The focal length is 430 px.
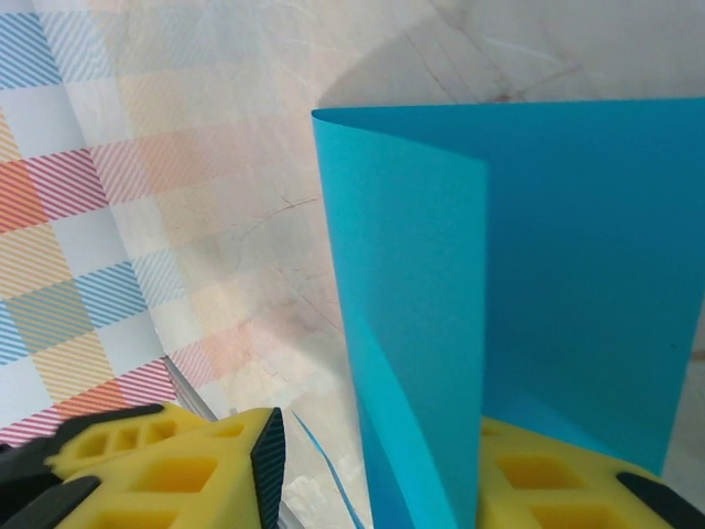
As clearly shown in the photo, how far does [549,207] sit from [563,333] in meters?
0.025

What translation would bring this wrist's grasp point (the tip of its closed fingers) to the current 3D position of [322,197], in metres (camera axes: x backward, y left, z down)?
(-0.049, 0.010, -0.057)

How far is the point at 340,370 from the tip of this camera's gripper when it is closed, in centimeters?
8.4

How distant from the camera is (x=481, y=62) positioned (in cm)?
8.0

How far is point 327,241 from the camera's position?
0.149 m

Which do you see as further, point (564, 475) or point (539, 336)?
point (539, 336)

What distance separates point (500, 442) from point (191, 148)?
0.214 meters

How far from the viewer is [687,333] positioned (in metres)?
0.068

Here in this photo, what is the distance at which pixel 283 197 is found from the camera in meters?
0.165

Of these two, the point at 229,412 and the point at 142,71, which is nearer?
the point at 142,71

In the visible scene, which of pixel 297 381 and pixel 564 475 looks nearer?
pixel 564 475

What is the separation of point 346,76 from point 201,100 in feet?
0.367

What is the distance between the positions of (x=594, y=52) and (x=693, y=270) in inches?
1.42

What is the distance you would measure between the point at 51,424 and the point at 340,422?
64.8cm

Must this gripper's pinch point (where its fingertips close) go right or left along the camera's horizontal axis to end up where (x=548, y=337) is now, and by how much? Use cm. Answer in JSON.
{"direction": "right", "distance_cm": 3.9}

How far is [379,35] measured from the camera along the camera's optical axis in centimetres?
9.8

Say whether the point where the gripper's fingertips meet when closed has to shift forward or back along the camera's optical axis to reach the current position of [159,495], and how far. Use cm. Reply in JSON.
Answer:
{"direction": "back", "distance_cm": 3.5}

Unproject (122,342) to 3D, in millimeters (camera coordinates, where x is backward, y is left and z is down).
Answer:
(-680, 355, 120)

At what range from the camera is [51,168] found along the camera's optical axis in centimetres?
59.0

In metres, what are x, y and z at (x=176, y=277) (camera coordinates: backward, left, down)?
(-0.380, 0.150, 0.010)

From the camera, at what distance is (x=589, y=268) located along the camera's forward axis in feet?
0.247

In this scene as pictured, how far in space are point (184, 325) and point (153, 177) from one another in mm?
168

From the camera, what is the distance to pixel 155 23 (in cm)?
21.0

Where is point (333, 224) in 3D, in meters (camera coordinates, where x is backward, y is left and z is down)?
(-0.135, 0.004, -0.013)

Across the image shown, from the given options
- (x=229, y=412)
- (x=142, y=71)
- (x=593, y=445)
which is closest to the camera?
(x=593, y=445)

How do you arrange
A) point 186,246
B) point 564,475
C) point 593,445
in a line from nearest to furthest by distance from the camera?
point 564,475 → point 593,445 → point 186,246

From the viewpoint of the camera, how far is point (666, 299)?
6.8cm
